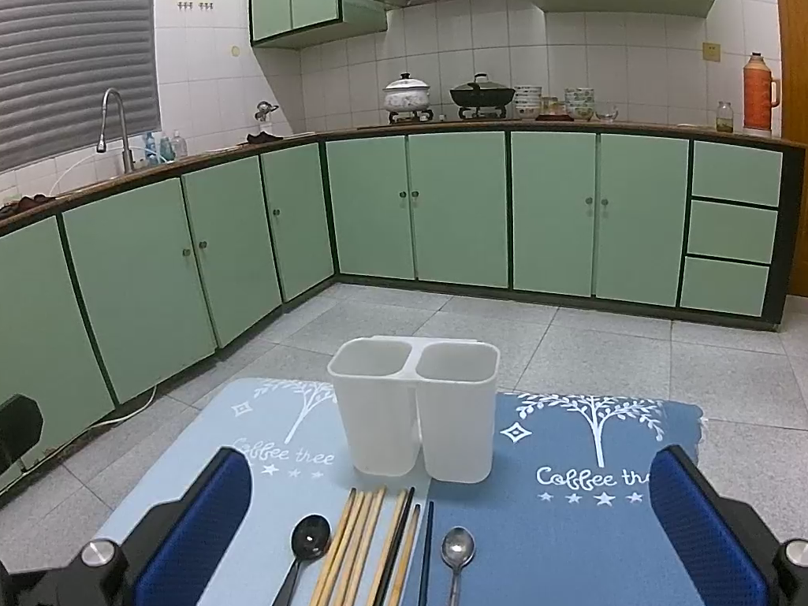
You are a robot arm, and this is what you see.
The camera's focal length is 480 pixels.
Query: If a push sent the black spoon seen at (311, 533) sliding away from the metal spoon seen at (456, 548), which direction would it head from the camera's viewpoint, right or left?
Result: left
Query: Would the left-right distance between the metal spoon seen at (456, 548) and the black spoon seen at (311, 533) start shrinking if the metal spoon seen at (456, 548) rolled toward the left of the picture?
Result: yes
